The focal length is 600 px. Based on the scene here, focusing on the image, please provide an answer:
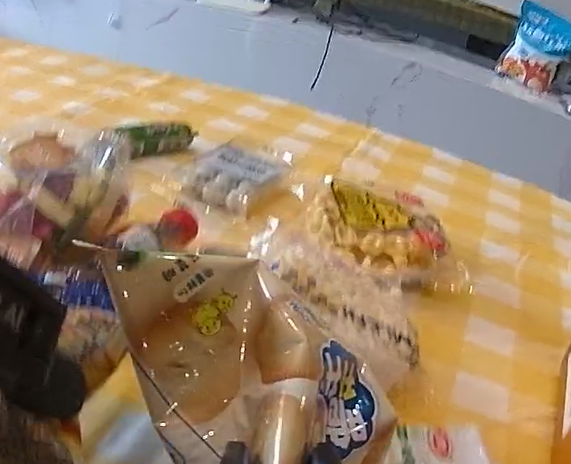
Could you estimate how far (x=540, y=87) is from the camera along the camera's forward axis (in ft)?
5.145

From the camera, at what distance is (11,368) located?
0.357ft

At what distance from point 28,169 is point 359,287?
18.3 cm

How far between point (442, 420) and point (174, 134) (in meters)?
0.301

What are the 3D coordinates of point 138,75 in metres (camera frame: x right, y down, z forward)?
(-0.153, -0.167, 0.615)

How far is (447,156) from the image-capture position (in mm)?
575

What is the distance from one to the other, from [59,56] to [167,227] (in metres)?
0.412

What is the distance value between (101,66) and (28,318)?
0.570 m

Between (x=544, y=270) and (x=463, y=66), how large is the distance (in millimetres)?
1296

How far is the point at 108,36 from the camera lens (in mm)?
1734

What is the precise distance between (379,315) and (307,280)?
0.037 meters

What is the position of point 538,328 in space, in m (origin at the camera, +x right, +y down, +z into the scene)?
(0.154, 0.055, 0.346)

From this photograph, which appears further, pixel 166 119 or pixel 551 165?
pixel 551 165

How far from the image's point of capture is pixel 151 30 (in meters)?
1.685

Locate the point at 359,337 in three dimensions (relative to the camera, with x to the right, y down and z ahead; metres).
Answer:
(0.032, 0.046, 0.263)

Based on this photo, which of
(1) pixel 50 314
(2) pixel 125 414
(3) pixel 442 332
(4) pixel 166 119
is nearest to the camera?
(1) pixel 50 314

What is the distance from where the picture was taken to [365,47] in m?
1.527

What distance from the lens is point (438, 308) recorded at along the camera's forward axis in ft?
1.124

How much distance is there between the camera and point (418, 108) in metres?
1.546

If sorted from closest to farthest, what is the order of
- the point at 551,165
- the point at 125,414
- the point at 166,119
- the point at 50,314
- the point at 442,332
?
the point at 50,314
the point at 125,414
the point at 442,332
the point at 166,119
the point at 551,165

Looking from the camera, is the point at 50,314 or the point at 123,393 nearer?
the point at 50,314

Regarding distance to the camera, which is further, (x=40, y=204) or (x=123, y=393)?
(x=40, y=204)

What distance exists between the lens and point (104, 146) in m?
0.335
